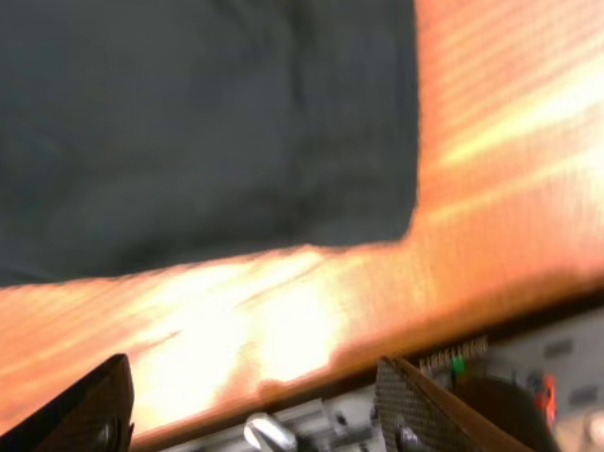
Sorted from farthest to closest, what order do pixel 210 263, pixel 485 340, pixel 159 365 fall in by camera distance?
pixel 159 365 > pixel 210 263 > pixel 485 340

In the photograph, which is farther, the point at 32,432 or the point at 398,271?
the point at 398,271

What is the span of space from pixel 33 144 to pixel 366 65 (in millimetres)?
226

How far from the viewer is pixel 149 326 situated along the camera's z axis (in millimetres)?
320

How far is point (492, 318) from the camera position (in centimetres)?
28.1

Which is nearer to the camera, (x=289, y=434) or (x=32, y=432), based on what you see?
(x=32, y=432)

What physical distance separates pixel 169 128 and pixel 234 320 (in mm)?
147

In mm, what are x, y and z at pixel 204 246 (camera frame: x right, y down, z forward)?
(-69, 15, 283)

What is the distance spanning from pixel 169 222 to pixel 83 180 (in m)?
0.068

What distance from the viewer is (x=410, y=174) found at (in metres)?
0.247

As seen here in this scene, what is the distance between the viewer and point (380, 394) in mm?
97

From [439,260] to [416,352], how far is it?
7.4cm

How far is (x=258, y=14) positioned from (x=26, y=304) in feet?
0.977

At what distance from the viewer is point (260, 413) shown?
33.5 centimetres

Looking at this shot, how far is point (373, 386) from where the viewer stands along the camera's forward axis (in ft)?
0.915

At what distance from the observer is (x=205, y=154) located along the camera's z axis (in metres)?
0.257

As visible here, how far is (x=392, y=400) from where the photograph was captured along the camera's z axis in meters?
0.088

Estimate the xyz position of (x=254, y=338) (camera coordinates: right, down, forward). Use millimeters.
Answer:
(-36, 85, 311)

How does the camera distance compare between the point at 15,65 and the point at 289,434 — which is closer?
the point at 15,65

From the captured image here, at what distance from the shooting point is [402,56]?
222 mm

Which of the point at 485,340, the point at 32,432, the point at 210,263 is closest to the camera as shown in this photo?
the point at 32,432

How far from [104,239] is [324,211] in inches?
6.40

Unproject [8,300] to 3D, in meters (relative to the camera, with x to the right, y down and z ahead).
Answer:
(-0.251, 0.064, 0.328)
